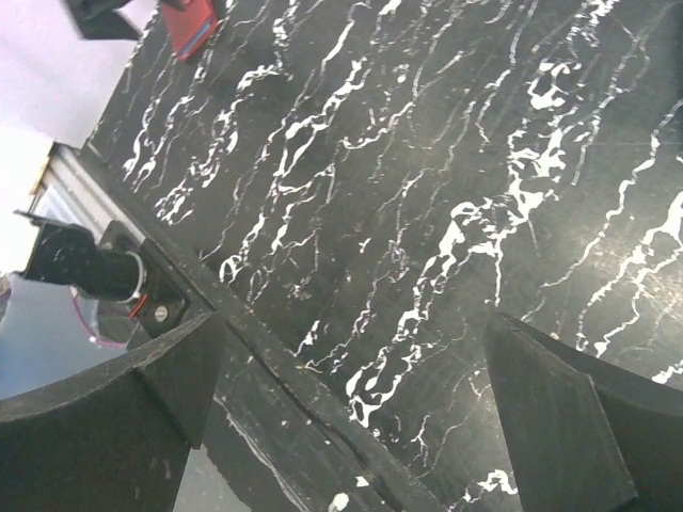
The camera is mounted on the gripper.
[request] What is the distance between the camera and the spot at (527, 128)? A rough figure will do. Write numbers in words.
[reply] Thirty-seven centimetres
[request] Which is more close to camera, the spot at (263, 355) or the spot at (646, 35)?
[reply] The spot at (646, 35)
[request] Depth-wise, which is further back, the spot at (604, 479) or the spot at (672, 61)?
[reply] The spot at (672, 61)
